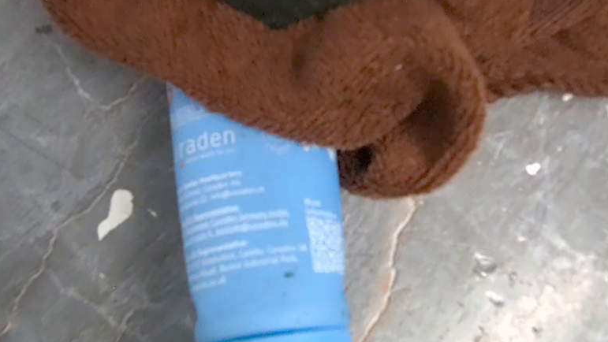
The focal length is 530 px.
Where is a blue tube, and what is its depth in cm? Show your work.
Position in the image: (258, 185)
Edge pixels: (193, 298), (343, 282)
Size in pixels = sqrt((343 - 193)**2 + (298 - 282)**2) = 151 px
Real size ~ 2.6 cm
Distance from the camera = focal length * real size / size in pixels = 530 * 2.6 / 151 = 9.1 cm
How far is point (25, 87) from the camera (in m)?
0.127
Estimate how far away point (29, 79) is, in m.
0.128
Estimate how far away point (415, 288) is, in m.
0.128
